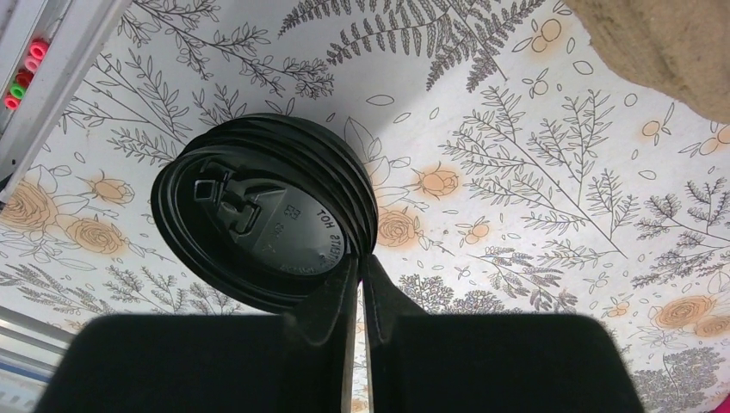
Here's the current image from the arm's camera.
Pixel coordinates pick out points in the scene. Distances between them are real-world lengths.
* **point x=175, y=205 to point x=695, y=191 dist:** 269 mm.
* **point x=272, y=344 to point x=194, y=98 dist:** 162 mm.
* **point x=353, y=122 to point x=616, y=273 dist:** 206 mm.
